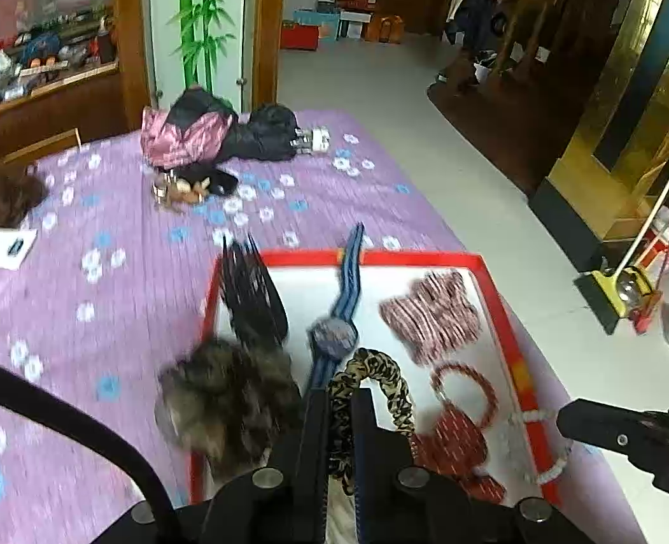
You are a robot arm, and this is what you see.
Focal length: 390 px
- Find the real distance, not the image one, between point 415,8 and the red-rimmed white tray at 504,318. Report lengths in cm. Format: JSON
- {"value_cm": 457.6}
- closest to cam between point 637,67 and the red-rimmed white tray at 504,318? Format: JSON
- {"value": "red-rimmed white tray at 504,318"}
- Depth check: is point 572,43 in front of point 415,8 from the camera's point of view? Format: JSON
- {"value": true}
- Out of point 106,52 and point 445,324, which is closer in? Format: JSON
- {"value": "point 445,324"}
